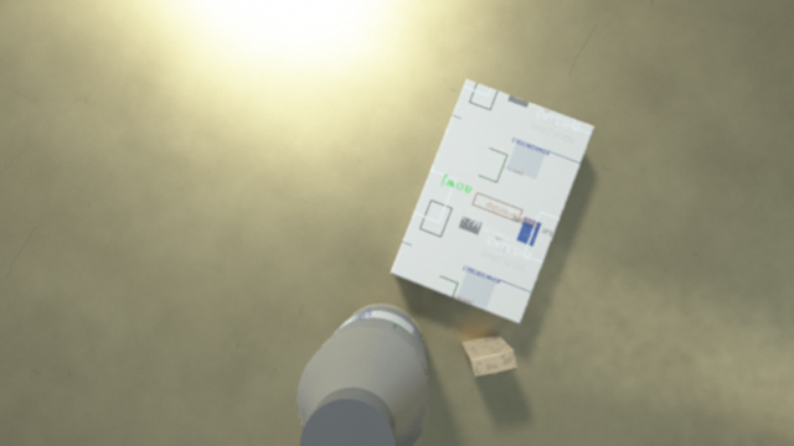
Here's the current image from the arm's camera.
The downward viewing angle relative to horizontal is 86 deg.
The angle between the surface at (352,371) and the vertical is 24 deg.
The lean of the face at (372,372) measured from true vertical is 24 deg.
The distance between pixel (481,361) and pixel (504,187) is 9.9 centimetres.
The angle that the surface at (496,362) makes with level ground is 1 deg.
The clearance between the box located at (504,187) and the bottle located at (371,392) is 2.0 centimetres.
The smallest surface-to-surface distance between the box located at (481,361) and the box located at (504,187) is 1.3 centimetres.
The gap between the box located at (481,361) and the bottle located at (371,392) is 2.4 centimetres.
